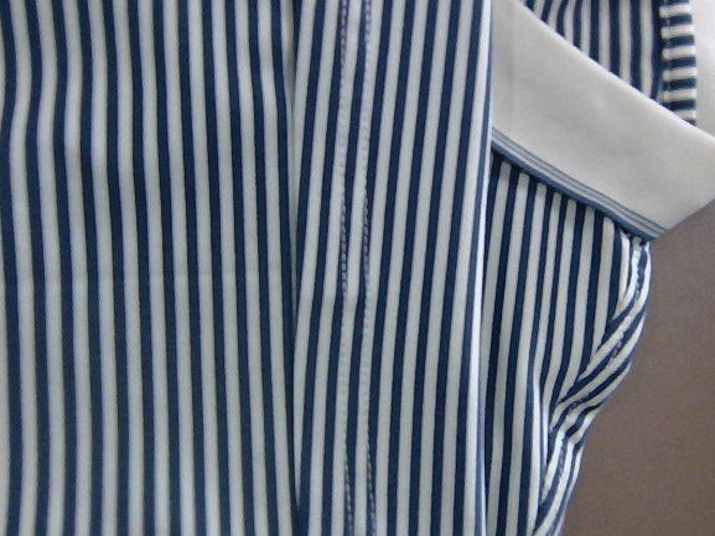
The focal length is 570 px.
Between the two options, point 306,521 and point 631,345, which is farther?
point 631,345

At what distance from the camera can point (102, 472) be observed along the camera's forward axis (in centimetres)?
15.2

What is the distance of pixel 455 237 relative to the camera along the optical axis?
16.1cm

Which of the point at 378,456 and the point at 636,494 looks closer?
the point at 378,456

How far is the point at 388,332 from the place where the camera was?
162 millimetres

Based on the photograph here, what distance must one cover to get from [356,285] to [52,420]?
86mm

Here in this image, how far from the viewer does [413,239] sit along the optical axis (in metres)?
0.162

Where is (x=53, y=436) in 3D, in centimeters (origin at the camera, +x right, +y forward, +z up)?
(-7.8, 15.1, -4.4)

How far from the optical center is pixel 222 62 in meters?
0.156

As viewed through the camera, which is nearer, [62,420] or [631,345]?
[62,420]

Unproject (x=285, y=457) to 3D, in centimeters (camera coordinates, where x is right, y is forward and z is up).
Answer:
(-2.0, 16.2, -5.3)

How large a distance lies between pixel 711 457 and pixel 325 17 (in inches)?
7.64

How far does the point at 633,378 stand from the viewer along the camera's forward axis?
0.630 ft

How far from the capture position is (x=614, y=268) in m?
0.176

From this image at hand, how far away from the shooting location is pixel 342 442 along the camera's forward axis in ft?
0.530

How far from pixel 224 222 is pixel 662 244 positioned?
14.5 cm

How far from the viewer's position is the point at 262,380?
162 mm

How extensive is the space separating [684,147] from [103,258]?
0.175 meters

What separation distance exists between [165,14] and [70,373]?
98 mm

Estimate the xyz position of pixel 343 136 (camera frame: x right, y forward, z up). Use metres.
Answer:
(-0.004, 0.160, 0.037)

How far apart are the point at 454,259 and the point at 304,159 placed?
0.051m
